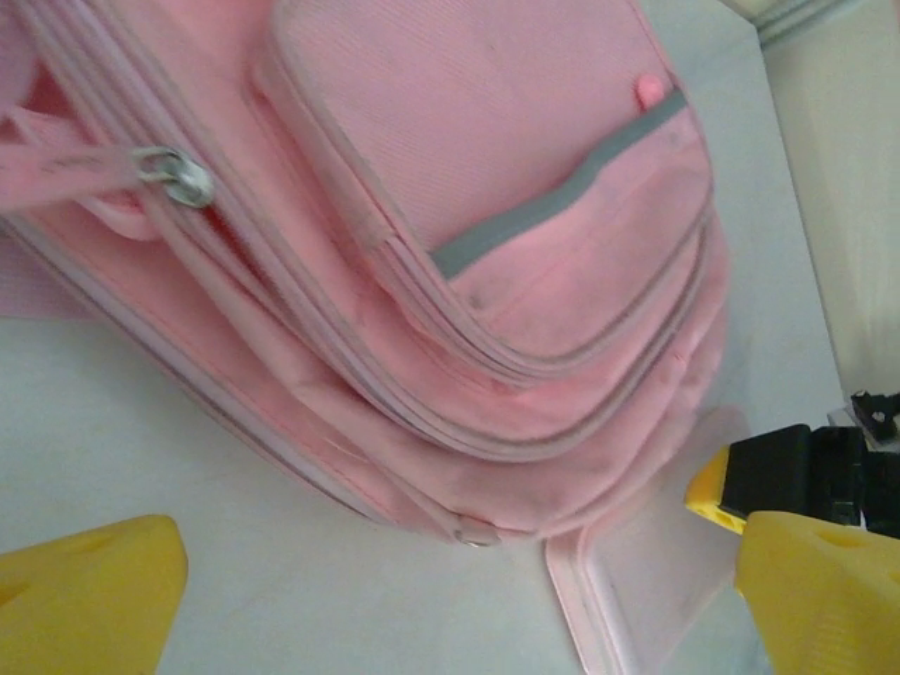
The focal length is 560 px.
TCP to the case @ 640,591, side/vertical/depth components?
10.4 centimetres right, 19.1 centimetres down and 14.8 centimetres forward in the hand's frame.

